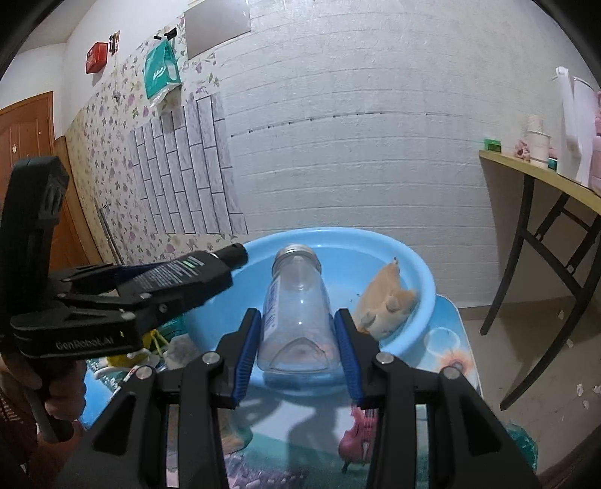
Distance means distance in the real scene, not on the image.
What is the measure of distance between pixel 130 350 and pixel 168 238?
3.894ft

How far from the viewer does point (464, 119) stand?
0.496m

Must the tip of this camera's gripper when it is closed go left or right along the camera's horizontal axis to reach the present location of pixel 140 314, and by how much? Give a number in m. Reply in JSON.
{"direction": "left", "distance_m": 0.082}

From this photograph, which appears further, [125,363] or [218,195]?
[218,195]

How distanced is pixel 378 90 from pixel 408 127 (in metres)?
0.150

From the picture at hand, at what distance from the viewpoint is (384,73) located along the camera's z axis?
511mm

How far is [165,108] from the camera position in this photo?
73.4 centimetres

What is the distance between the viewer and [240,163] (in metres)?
0.793

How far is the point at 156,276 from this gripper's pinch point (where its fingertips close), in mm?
109

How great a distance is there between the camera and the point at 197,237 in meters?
1.030

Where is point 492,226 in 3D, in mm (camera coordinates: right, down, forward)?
(721, -101, 623)

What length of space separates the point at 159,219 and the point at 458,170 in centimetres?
134.1

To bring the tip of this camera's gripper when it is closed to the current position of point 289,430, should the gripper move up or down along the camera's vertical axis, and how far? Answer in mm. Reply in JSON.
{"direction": "down", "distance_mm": 127}

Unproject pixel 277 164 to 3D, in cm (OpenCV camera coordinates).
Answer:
(-7.1, -31.1, 76.0)

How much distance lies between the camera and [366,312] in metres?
0.198

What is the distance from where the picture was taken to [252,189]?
0.835 metres

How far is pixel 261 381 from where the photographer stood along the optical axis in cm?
12.7

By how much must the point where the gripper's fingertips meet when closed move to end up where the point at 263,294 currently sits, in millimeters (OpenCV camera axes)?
(-50, 22, 196)

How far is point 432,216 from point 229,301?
28.17 inches

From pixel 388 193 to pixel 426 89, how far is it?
1.275 feet

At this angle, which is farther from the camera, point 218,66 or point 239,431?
point 218,66

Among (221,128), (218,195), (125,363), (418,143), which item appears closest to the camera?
(125,363)

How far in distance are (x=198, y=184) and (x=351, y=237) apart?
80.3 centimetres

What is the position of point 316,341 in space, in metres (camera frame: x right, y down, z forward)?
(0.008, 0.039, 0.096)

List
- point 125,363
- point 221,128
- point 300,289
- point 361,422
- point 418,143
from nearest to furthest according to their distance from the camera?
1. point 300,289
2. point 361,422
3. point 125,363
4. point 418,143
5. point 221,128

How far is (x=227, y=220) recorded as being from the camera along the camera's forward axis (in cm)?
93.5

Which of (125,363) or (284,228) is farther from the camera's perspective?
(284,228)
